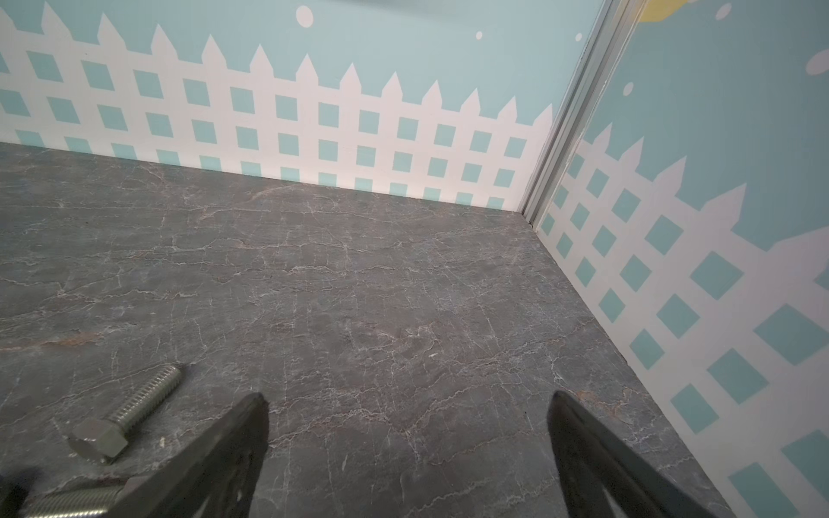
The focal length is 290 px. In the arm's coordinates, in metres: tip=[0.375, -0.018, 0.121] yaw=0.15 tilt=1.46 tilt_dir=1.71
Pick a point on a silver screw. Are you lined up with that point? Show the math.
Silver screw: pixel (96, 439)
Where the gripper would land if lowered vertically: below the picture
Gap right in the picture ≈ -0.149 m
Gap up in the picture ≈ 0.026 m
Picture right, in the arm's axes = (cos(yaw), sin(yaw)) = (cos(0.15), sin(0.15)) = (0.989, 0.149)
Picture up, in the arm's axes = (-sin(yaw), cos(yaw)) = (-0.149, 0.989)
Move = gap right * picture right + gap up * picture up = -0.149 * (0.989, 0.149) + 0.026 * (-0.149, 0.989) = (-0.151, 0.004) m
New position = tip + move = (0.375, -0.018) + (-0.151, 0.004) = (0.224, -0.014) m
Length of the move = sqrt((-0.151)^2 + 0.004^2) = 0.151 m
Lined up (within 0.02 m)? 0.151 >= 0.02, so no
